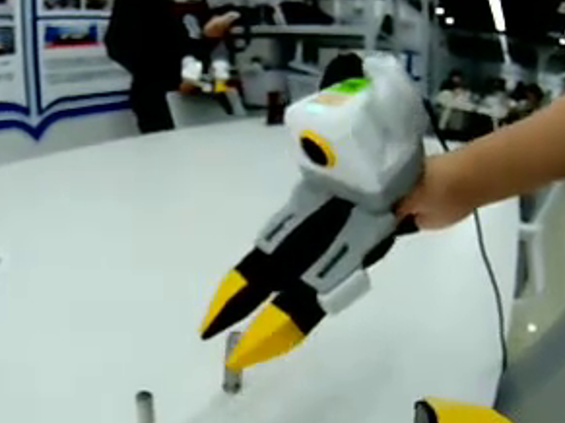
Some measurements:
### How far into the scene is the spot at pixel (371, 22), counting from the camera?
The depth is 6.9 feet.

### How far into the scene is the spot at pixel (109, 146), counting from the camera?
The depth is 3.8 feet.

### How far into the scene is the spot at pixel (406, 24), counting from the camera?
The depth is 10.7 feet.

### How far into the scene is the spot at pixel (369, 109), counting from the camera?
The depth is 0.7 feet.

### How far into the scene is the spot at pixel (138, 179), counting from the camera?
The depth is 2.8 feet.

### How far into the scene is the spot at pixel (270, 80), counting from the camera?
The depth is 8.9 feet.

